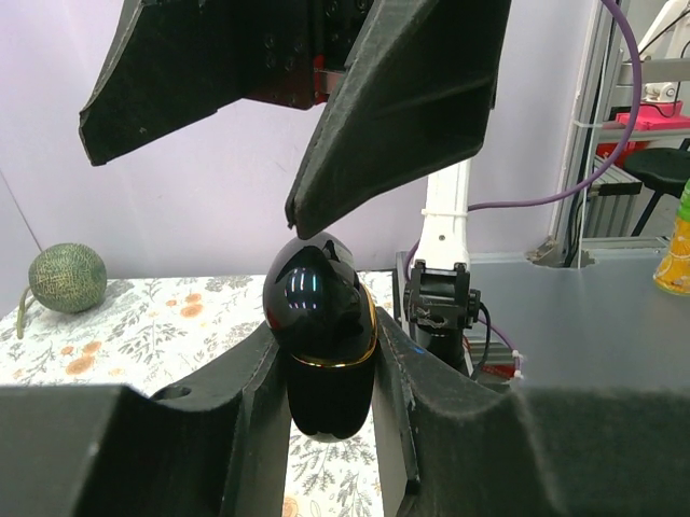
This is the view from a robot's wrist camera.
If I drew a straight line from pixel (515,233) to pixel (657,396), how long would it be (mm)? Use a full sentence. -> In the real scene, pixel (515,233) and pixel (657,396) are separated by 816 mm, point to point.
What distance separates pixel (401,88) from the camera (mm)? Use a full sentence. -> Seen from the camera, pixel (401,88) lies at a depth of 114 mm.
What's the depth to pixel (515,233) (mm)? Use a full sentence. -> From where the picture was taken, pixel (515,233) is about 787 mm away.
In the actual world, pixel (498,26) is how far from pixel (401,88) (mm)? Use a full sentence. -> The 3D distance between pixel (498,26) and pixel (401,88) comes to 37 mm.
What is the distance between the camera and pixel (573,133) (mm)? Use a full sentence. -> Measured from the camera, pixel (573,133) is 665 mm away.
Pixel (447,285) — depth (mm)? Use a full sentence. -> Pixel (447,285) lies at roughly 478 mm from the camera.
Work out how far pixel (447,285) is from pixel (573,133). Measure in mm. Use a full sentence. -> Taking depth into account, pixel (447,285) and pixel (573,133) are 389 mm apart.
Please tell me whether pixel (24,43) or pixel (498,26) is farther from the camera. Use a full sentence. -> Comparing how far pixel (24,43) and pixel (498,26) are from the camera, the farther is pixel (24,43).
